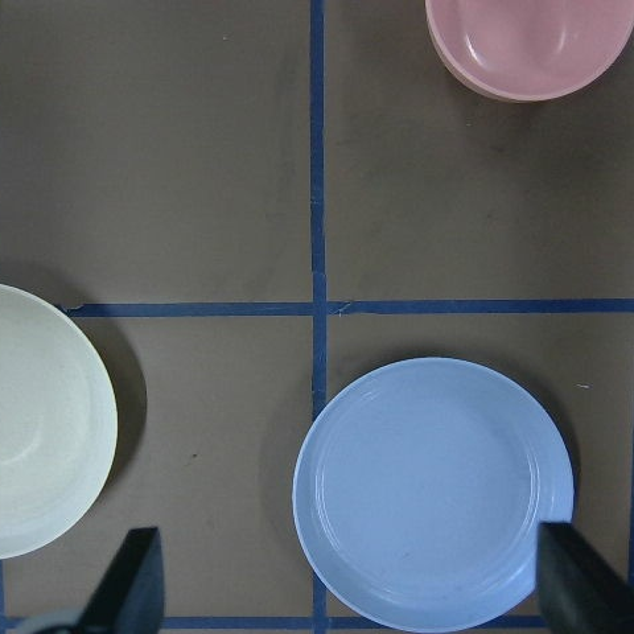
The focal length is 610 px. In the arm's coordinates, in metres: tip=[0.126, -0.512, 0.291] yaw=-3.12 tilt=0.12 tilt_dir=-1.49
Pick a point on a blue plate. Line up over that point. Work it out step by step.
Blue plate: pixel (435, 492)
Going straight down, the gripper lands at: (321, 396)
Error right in the picture ≈ 0.084 m
Error up in the picture ≈ -0.074 m
Picture right, in the arm's axes = (cos(yaw), sin(yaw)) = (cos(-3.12), sin(-3.12)) = (-1.000, -0.022)
Picture up, in the arm's axes = (-sin(yaw), cos(yaw)) = (0.022, -1.000)
Move = error right × picture right + error up × picture up = 0.084 × (-1.000, -0.022) + (-0.074) × (0.022, -1.000) = (-0.086, 0.072) m
Target = tip + move = (0.126, -0.512) + (-0.086, 0.072) = (0.040, -0.440) m
Length of the move = √((-0.086)² + 0.072²) = 0.112 m
Lined up before moving (within 0.02 m)? 0.112 ≥ 0.02, so no
